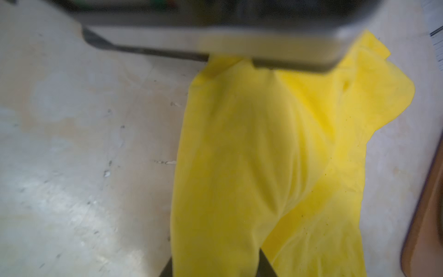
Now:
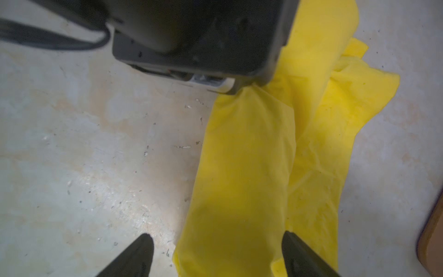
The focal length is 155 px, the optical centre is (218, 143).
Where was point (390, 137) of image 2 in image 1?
[385, 149]
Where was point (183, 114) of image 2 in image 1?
[168, 115]
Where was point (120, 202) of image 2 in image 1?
[57, 255]
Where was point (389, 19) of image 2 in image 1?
[387, 28]
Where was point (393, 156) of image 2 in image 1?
[386, 169]
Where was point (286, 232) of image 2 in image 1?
moved
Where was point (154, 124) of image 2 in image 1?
[122, 127]
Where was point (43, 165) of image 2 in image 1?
out of view
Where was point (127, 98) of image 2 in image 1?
[76, 83]
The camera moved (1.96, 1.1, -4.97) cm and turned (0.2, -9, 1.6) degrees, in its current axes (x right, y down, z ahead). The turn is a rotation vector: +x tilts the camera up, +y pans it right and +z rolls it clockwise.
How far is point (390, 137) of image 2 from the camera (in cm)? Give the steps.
In image 1: (385, 149)
Lens distortion: small
Without the rotation = (385, 149) rotated by (-0.2, 9, -1.6) degrees = (449, 145)
Parallax in x = 449 − 390 = 59 px
Pixels from centre = 449 − 218 = 231 px
Depth = (focal length × move right − pixels from centre × move ahead) ÷ parallax = (155 × 1.96 − 231 × (-4.97)) ÷ 59 = (303.8 − (-1148.07)) ÷ 59 = 1451.87 ÷ 59 = 24.6 cm
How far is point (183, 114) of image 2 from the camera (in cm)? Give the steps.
In image 1: (168, 115)
Lens distortion: small
Without the rotation = (168, 115) rotated by (-0.2, 9, -1.6) degrees = (193, 118)
Parallax in x = 193 − 183 = 10 px
Pixels from centre = 193 − 218 = -25 px
Depth = (focal length × move right − pixels from centre × move ahead) ÷ parallax = (155 × 1.96 − (-25) × (-4.97)) ÷ 10 = (303.8 − 124.25) ÷ 10 = 179.55 ÷ 10 = 18.0 cm
